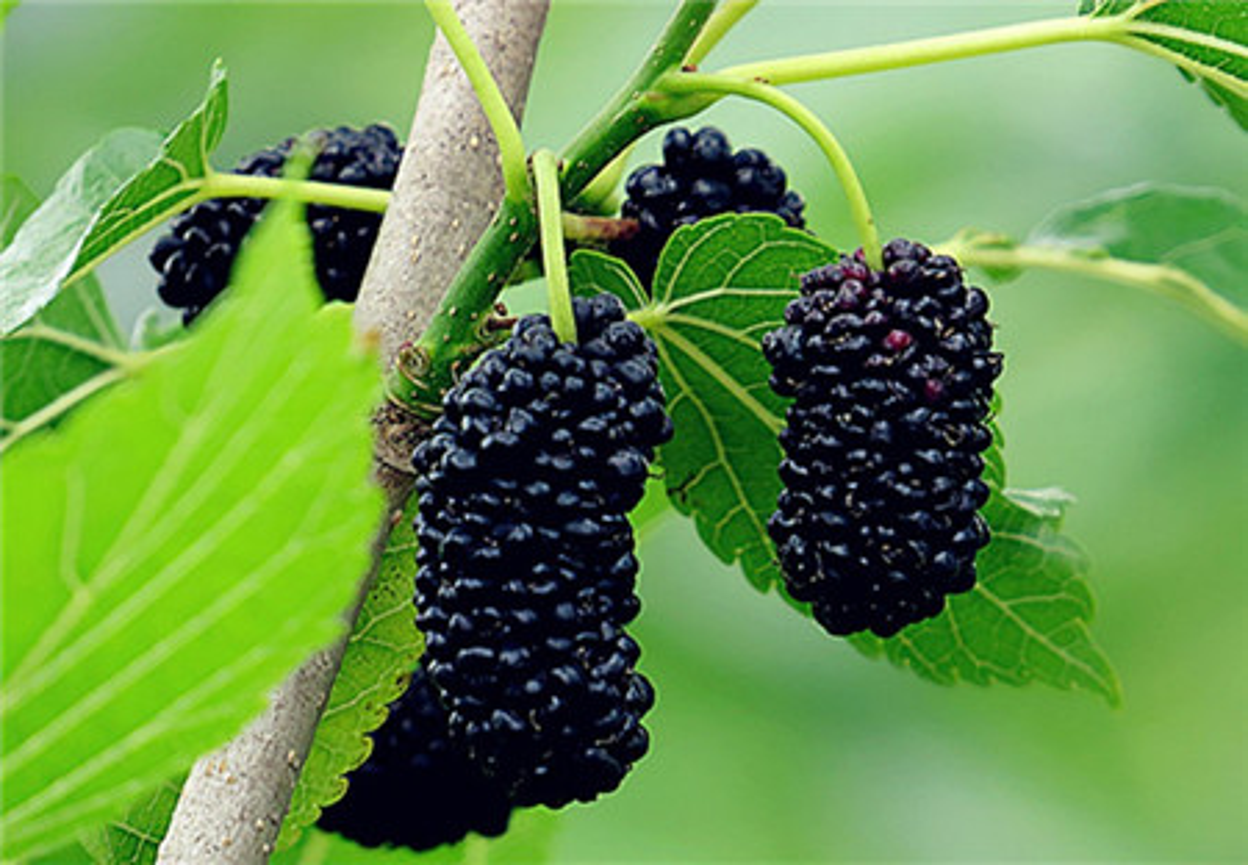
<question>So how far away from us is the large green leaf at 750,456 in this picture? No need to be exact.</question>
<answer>19 centimetres</answer>
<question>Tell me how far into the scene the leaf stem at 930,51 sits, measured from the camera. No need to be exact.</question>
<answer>18 centimetres</answer>
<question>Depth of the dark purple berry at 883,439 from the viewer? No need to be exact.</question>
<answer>17 centimetres</answer>
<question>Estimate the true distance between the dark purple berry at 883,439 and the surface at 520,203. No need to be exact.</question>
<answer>3 centimetres</answer>
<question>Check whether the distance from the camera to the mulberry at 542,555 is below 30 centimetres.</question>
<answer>yes</answer>
